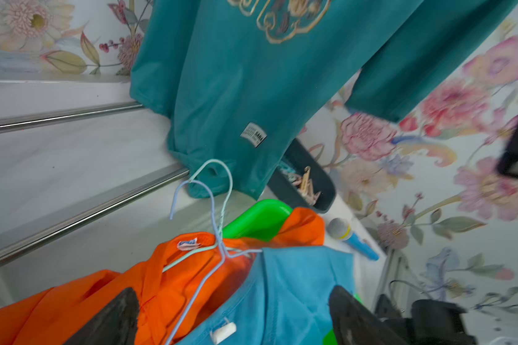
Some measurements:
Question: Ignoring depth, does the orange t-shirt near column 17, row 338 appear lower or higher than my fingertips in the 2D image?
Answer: The orange t-shirt near column 17, row 338 is lower in the 2D image.

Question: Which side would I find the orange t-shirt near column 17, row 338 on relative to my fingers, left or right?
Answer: Left, that's it.

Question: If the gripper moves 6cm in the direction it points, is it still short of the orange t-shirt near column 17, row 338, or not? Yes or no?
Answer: No.

